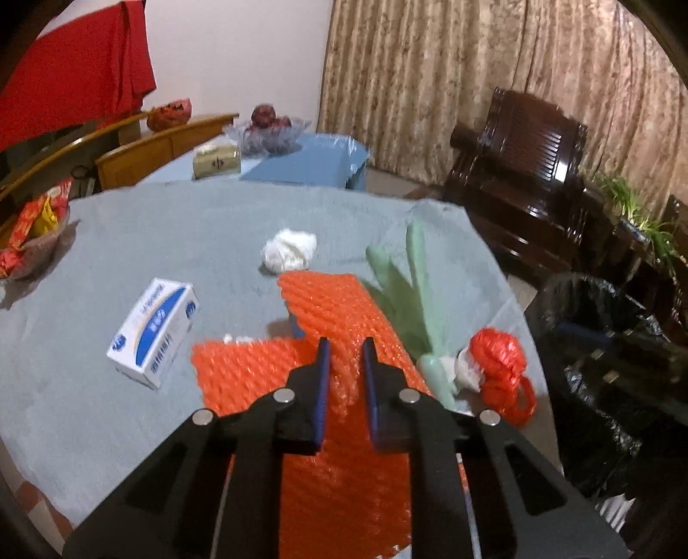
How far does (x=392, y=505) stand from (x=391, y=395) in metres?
0.057

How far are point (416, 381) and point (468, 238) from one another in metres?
0.306

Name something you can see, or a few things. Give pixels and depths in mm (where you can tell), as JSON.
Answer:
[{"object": "orange foam net", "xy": [336, 310]}, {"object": "snack bowl", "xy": [32, 245]}, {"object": "grey-clothed table", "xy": [171, 224], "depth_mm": 363}, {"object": "crumpled red plastic bag", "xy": [499, 366], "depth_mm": 171}, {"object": "white tissue wad", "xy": [288, 254], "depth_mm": 275}]

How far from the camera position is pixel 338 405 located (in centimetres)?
10.7

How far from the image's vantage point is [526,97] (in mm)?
1103

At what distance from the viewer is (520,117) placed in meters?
1.194

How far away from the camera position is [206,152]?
0.498 meters

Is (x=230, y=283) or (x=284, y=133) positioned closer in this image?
(x=230, y=283)

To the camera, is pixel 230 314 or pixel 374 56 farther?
pixel 374 56

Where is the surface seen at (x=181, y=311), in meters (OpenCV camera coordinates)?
(-0.154, 0.027, 0.212)

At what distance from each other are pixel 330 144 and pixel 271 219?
0.565 meters

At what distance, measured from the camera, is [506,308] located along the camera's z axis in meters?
0.260

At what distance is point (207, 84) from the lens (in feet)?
3.815

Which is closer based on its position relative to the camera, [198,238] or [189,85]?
[198,238]

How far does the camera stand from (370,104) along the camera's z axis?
6.206 ft

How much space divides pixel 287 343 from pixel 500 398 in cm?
16.6

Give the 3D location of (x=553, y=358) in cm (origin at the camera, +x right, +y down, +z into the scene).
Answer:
(20.8, 7.6, 19.9)

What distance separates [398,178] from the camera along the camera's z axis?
2.074 m
